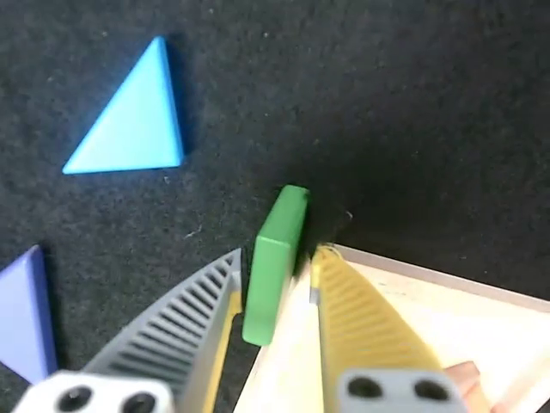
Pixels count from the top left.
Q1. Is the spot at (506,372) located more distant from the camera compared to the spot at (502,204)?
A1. yes

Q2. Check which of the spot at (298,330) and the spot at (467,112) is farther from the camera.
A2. spot at (298,330)

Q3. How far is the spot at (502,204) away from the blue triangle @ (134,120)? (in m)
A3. 0.110

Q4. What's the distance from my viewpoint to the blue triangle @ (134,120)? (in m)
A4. 0.107

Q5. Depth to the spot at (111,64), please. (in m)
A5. 0.101

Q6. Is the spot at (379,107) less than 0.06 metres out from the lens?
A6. no

